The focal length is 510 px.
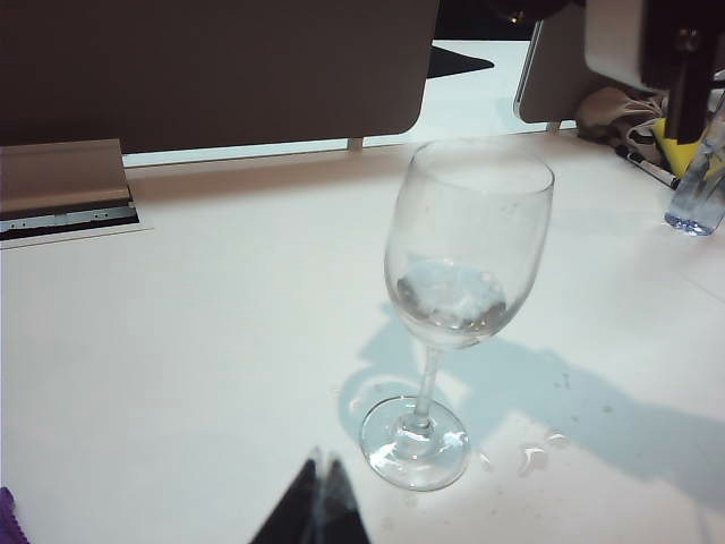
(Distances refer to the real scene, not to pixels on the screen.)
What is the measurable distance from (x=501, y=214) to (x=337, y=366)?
0.717 ft

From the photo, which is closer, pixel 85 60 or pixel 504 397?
pixel 504 397

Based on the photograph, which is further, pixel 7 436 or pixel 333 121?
pixel 333 121

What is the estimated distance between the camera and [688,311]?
0.511m

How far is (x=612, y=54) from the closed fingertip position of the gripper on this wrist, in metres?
0.154

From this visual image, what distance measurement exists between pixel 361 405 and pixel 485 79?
1.027 metres

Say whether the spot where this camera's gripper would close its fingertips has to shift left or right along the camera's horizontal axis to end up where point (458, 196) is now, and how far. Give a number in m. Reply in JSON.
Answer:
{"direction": "right", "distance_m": 0.046}

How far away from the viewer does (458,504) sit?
12.35 inches

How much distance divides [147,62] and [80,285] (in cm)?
26.4

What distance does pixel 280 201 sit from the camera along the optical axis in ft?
1.998

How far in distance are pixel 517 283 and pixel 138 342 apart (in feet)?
0.968

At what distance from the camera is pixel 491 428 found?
364 mm

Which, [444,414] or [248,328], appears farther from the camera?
[248,328]

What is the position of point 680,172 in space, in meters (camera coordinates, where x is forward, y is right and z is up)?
(0.778, 0.463, 0.151)

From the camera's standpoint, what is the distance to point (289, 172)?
67.8cm

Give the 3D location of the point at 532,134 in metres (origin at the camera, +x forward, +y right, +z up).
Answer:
(0.909, 0.283, 0.245)

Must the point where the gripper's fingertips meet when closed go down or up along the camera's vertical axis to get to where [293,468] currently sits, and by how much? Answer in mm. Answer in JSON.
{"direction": "down", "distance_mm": 84}

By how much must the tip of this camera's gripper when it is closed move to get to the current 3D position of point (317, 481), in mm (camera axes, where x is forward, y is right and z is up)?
(221, -24, -89)

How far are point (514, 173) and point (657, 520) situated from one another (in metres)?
0.240

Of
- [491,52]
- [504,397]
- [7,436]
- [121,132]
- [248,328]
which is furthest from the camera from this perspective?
[491,52]

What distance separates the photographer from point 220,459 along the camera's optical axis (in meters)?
0.322

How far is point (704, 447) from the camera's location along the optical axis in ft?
1.219

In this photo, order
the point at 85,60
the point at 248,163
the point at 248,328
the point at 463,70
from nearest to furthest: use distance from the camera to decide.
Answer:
the point at 248,328 < the point at 85,60 < the point at 248,163 < the point at 463,70

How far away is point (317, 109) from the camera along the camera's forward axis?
0.688 metres

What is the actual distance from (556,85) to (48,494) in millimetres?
860

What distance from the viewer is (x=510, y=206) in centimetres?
22.0

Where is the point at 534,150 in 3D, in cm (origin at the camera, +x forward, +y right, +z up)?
(84.3, 26.5, 20.2)
